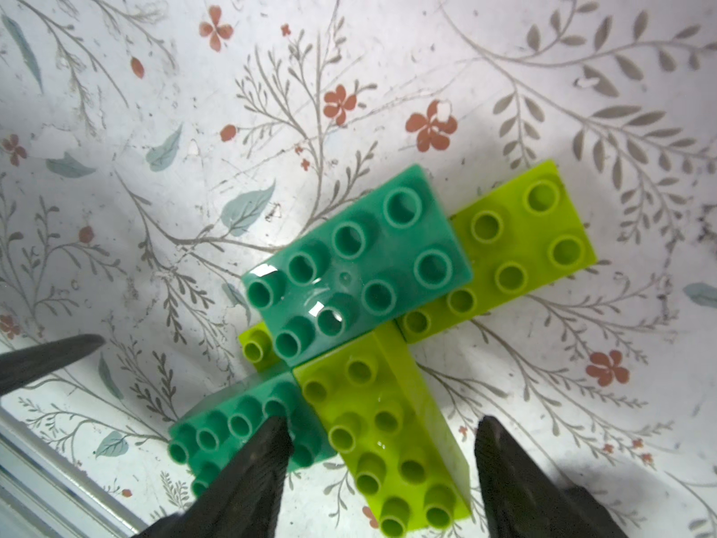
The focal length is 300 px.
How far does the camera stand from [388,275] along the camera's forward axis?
0.270 feet

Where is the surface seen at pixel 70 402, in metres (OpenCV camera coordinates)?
(-0.179, 0.078, 0.205)

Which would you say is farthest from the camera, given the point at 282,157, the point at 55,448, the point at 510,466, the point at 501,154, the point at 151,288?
the point at 55,448

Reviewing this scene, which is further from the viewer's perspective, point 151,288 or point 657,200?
point 151,288

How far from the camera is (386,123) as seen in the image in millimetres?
111

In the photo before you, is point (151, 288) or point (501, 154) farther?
point (151, 288)

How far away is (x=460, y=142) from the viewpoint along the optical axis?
10.4 centimetres

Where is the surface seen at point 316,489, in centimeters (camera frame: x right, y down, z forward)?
(-2.1, 10.7, 16.2)

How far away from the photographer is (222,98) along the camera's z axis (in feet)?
0.421

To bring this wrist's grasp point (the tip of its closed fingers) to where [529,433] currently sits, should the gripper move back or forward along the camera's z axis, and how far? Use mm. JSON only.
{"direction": "forward", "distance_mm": 24}

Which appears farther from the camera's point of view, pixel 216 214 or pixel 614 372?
pixel 216 214

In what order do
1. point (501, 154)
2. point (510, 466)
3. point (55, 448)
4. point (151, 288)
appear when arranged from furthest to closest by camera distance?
point (55, 448) → point (151, 288) → point (501, 154) → point (510, 466)

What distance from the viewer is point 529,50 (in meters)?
0.092

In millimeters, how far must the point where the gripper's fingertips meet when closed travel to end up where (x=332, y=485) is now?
85

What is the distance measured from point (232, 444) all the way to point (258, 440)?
40 millimetres

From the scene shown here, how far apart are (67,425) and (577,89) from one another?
32.0cm

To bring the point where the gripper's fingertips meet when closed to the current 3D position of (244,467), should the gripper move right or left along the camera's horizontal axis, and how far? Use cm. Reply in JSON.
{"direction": "left", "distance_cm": 3.5}

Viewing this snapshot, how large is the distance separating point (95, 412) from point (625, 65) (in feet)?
0.995

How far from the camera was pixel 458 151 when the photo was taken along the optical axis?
0.344 ft

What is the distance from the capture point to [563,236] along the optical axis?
0.247ft

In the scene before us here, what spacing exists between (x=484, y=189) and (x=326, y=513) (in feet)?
0.560

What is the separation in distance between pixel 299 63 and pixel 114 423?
0.220 m

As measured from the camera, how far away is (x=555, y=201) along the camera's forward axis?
0.243ft

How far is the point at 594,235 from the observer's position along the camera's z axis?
0.097 meters

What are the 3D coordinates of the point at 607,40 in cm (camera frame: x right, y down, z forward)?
(7.7, -6.6, 8.5)

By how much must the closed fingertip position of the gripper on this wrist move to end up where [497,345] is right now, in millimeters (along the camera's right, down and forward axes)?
(47, -21, 20)

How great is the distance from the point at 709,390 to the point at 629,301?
41 millimetres
